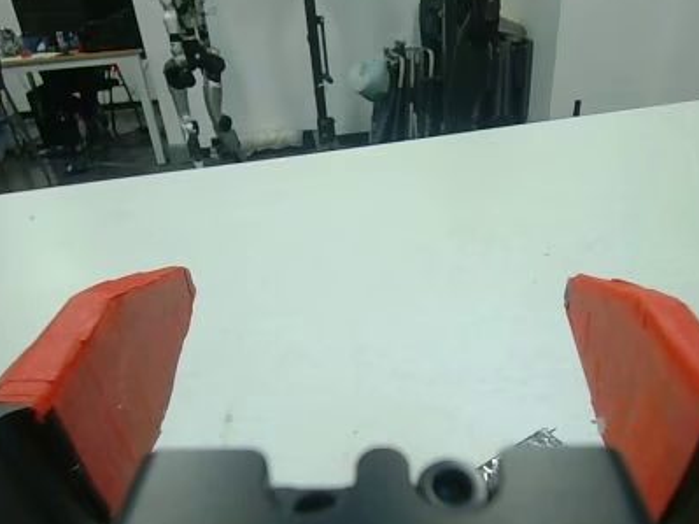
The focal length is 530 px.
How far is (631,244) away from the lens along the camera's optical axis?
0.371 m

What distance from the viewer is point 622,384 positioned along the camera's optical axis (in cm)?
9.6

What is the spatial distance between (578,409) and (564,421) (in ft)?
0.040

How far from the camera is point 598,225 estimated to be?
1.329ft

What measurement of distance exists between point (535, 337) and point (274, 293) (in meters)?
0.152

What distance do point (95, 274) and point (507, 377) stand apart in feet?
0.852

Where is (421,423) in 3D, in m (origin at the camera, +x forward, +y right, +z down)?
(0.217, 0.031, 0.069)

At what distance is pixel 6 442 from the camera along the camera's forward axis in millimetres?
69

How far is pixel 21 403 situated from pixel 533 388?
21.3cm

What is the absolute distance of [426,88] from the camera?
4.965 ft

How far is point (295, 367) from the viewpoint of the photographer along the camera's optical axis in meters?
0.254

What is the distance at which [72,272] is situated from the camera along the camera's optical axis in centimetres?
34.8

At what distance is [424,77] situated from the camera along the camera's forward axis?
151.3 centimetres

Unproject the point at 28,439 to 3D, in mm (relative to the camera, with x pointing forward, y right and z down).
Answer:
(73, -44, 24)

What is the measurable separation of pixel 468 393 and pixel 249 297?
0.477ft

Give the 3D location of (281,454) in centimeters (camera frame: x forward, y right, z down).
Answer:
(20.3, -2.7, 7.6)

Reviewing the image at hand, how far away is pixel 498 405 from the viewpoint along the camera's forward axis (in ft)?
0.741

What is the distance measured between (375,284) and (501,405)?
4.88 inches
